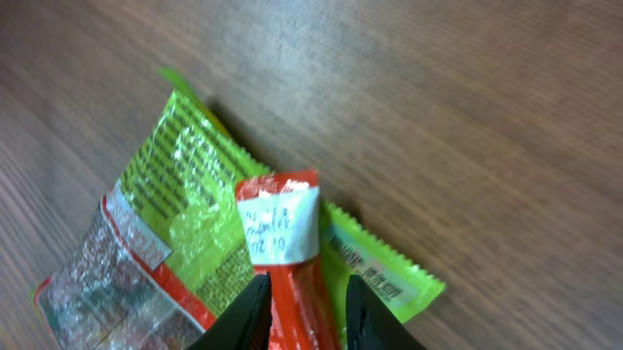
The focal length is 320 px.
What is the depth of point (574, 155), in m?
0.106
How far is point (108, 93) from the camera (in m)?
0.184
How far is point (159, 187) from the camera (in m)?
0.143
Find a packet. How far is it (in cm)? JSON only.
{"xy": [277, 197], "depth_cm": 10.8}
